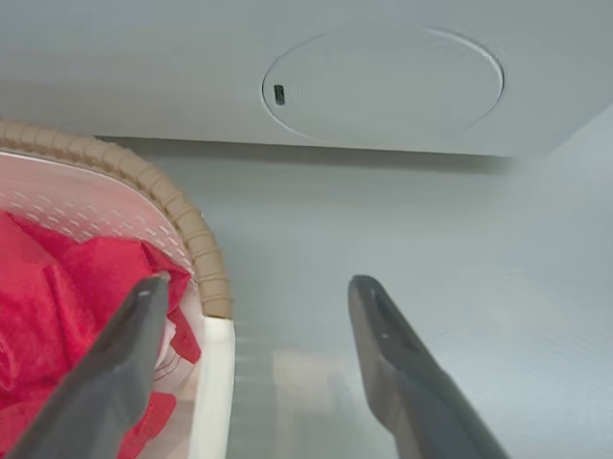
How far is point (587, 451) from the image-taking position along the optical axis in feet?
0.81

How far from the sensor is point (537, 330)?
0.27 m

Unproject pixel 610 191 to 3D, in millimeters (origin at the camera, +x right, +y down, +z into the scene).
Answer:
(183, -22, 293)

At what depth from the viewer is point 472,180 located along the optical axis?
0.994 ft

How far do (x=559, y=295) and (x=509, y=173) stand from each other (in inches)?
3.17

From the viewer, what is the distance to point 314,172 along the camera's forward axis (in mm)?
309

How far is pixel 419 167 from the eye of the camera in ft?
1.01

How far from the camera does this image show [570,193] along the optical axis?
29.4 centimetres

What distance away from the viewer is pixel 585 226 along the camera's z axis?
0.29 m

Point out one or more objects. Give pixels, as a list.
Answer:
- round cover [384, 84]

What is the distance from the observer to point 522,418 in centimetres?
25.5

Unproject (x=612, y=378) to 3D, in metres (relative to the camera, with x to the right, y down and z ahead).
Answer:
(0.169, 0.083, 0.258)
